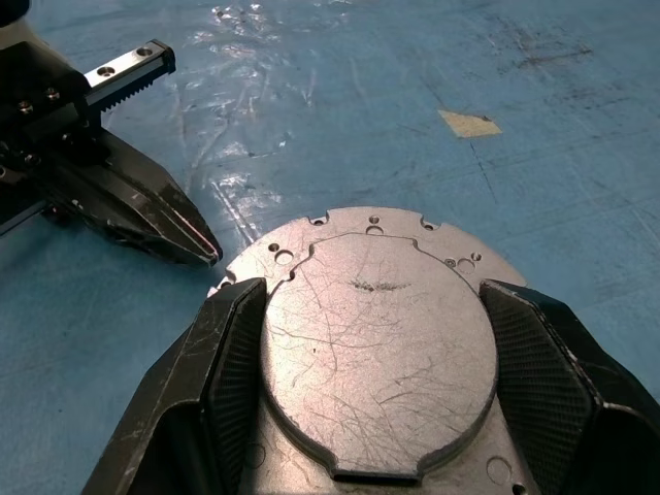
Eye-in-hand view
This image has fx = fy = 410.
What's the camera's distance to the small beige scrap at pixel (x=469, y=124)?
213 mm
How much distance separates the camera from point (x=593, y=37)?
260 mm
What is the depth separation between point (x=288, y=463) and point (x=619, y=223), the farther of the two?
93 mm
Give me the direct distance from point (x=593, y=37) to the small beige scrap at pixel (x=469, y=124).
128 mm
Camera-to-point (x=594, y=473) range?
64 mm
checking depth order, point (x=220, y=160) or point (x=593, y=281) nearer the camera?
point (x=593, y=281)
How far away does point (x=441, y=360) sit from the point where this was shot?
85 mm
